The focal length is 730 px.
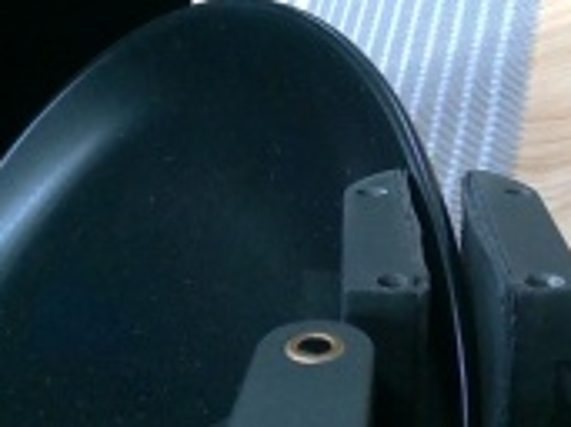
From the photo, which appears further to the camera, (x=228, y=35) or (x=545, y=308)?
(x=228, y=35)

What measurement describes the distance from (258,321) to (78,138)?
9.2 cm

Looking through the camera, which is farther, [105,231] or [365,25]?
[365,25]

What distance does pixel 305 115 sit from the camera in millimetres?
156

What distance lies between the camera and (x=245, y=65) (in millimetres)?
176

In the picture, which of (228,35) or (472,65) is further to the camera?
(472,65)

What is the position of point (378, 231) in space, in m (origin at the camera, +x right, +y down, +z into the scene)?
(0.011, 0.002, 0.085)

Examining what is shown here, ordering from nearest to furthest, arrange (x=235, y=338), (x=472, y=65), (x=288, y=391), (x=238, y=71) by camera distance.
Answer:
(x=288, y=391), (x=235, y=338), (x=238, y=71), (x=472, y=65)

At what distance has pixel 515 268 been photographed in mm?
75

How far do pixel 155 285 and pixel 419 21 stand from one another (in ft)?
0.588

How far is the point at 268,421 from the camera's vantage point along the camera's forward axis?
58 millimetres

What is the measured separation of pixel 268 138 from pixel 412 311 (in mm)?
97

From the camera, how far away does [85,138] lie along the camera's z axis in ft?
0.691

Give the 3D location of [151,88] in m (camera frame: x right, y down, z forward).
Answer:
(-0.035, -0.033, 0.197)

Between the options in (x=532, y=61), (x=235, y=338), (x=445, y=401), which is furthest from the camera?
(x=532, y=61)

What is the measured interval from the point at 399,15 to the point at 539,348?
26.4 centimetres

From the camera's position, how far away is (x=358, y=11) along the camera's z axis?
343mm

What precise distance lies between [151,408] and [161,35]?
0.312ft

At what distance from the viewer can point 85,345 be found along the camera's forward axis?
7.63 inches

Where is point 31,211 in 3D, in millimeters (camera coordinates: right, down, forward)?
(-72, -1, 220)

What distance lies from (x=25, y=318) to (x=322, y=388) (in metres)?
0.169

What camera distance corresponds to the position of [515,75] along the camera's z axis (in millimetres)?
242

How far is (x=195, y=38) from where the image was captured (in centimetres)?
18.9
